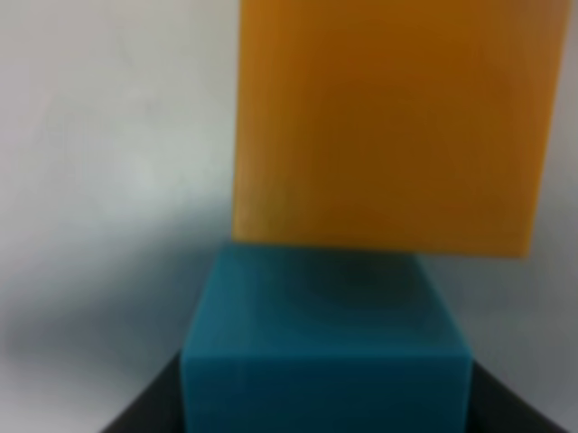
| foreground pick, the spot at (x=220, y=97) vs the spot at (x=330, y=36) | The spot at (x=330, y=36) |
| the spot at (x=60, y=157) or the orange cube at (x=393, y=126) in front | The orange cube at (x=393, y=126) |
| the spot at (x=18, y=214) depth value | 0.117 m |
